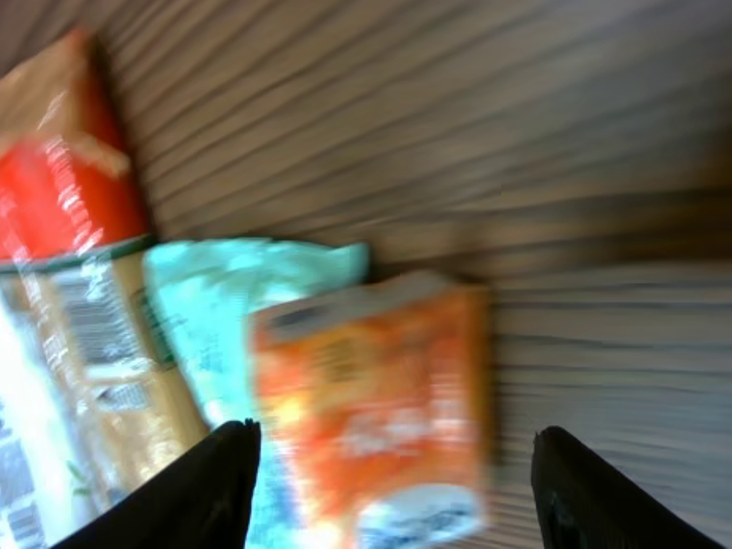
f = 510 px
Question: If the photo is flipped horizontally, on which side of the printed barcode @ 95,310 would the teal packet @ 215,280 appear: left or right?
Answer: left

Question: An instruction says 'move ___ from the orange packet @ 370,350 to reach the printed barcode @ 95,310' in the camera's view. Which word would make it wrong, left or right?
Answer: right

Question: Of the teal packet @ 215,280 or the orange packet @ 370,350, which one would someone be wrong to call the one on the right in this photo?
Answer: the teal packet

